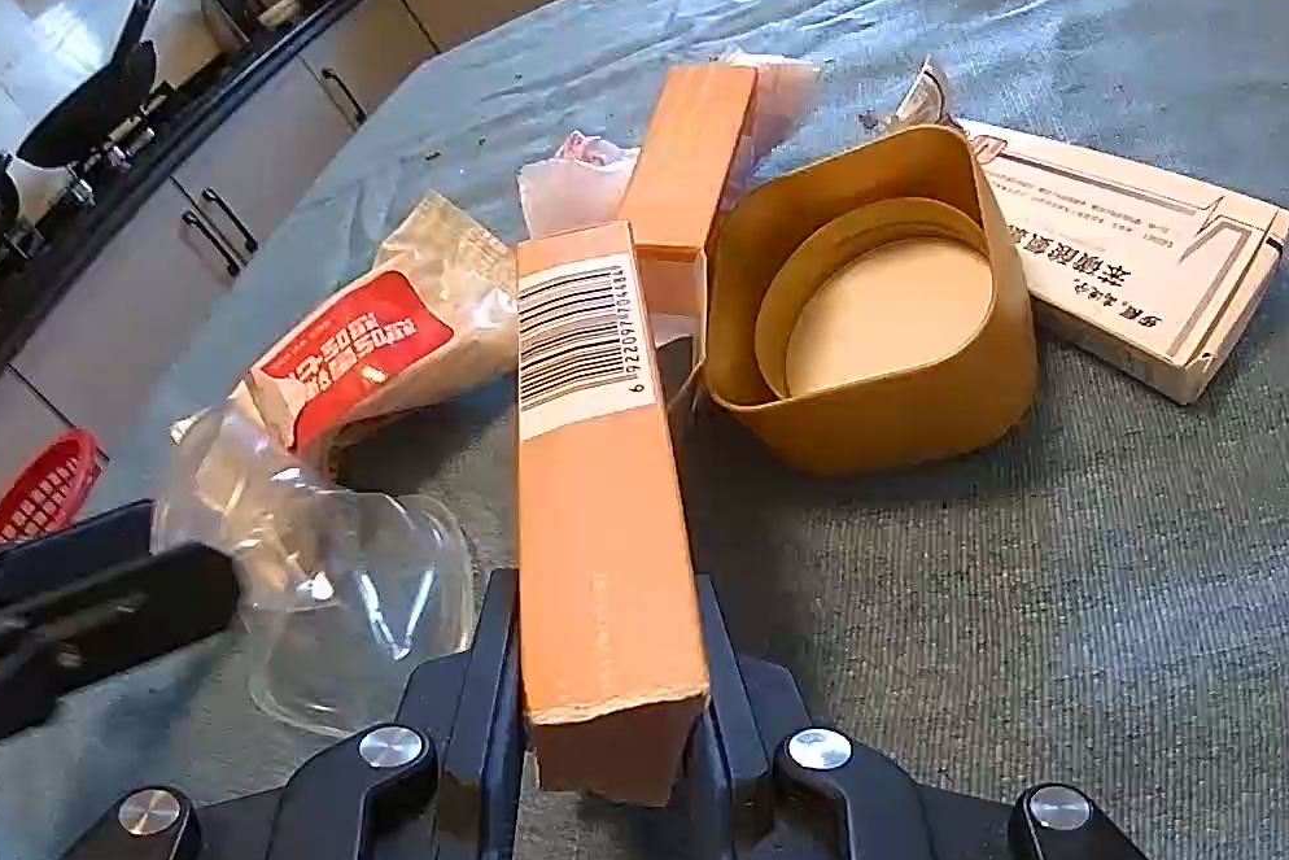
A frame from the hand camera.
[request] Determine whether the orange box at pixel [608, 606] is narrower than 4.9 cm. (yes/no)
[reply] yes
